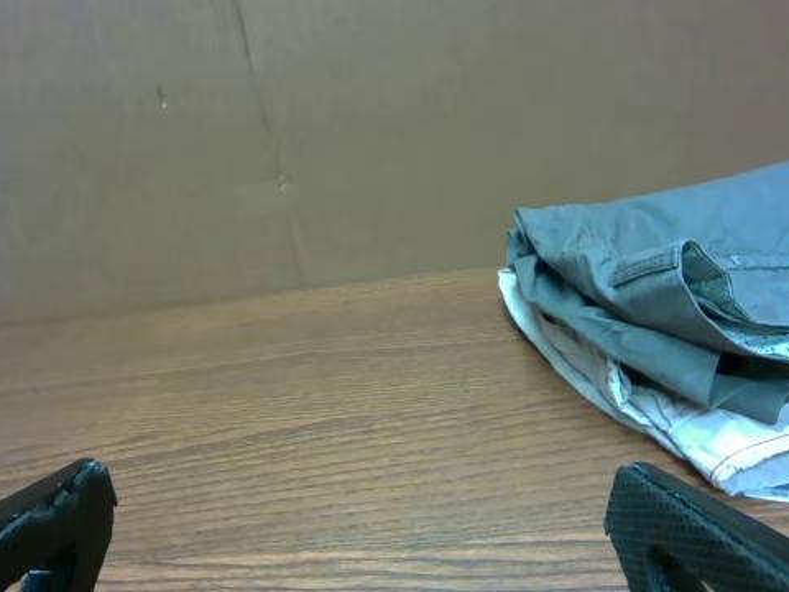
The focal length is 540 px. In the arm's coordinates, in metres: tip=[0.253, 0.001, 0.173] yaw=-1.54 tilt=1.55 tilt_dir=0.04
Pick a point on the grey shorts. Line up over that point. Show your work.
Grey shorts: pixel (709, 296)
Where the gripper would land: below the image
Error right in the image ≈ 0.184 m
Error up in the image ≈ 0.200 m
Image right, in the arm's axes = (cos(yaw), sin(yaw)) = (cos(-1.54), sin(-1.54)) = (0.031, -1.000)
Image up, in the arm's axes = (-sin(yaw), cos(yaw)) = (1.000, 0.031)
Move = error right * image right + error up * image up = 0.184 * (0.031, -1.000) + 0.200 * (1.000, 0.031) = (0.206, -0.178) m
New position = tip + move = (0.253, 0.001) + (0.206, -0.178) = (0.459, -0.177) m
Distance to move = sqrt(0.206^2 + (-0.178)^2) = 0.272 m
Already lined up (within 0.02 m)? 0.272 >= 0.02, so no
